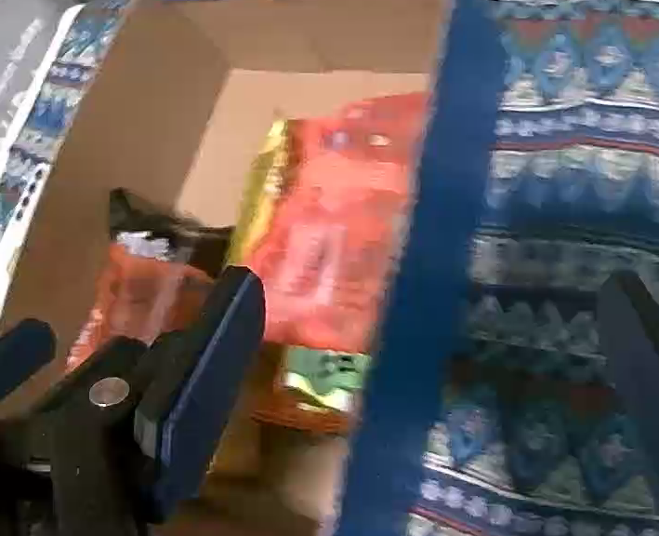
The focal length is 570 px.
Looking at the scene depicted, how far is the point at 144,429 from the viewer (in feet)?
0.266

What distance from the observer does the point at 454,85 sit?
0.759ft

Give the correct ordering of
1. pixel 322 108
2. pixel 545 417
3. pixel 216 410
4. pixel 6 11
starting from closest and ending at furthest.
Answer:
1. pixel 216 410
2. pixel 545 417
3. pixel 322 108
4. pixel 6 11

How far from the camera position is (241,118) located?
1.350 feet

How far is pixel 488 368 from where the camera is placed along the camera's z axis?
28.2 centimetres

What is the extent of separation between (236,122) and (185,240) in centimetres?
12.1

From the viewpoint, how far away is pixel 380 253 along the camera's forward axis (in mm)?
250

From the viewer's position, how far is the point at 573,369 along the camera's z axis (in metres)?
0.252

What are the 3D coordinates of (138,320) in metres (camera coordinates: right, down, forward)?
(-0.108, 0.033, 0.313)

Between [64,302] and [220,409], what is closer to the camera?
[220,409]

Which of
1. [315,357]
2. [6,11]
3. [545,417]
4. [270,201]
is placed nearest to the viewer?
[545,417]

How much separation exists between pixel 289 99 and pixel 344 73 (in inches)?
1.75

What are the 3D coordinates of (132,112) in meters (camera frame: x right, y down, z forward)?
(-0.135, -0.097, 0.361)

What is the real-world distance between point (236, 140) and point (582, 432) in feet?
0.980

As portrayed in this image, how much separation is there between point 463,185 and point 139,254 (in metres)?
0.188

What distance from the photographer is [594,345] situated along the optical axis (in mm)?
250

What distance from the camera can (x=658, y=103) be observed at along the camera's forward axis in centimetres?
26.0

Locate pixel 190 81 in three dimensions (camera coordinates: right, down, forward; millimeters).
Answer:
(-106, -131, 398)

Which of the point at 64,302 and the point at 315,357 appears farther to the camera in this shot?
the point at 64,302

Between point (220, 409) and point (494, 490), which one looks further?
point (494, 490)

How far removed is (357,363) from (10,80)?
1.717ft

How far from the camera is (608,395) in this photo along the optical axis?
24.3cm

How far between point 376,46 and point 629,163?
0.167m
